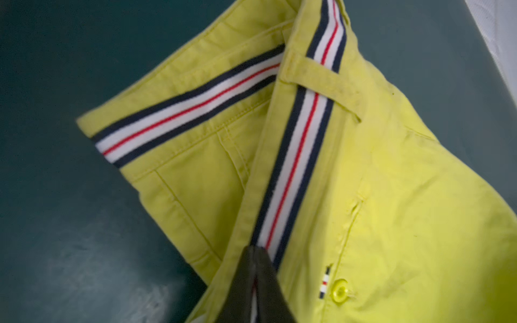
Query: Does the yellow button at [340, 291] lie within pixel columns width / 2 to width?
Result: yes
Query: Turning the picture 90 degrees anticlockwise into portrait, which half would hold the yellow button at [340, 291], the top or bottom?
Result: top
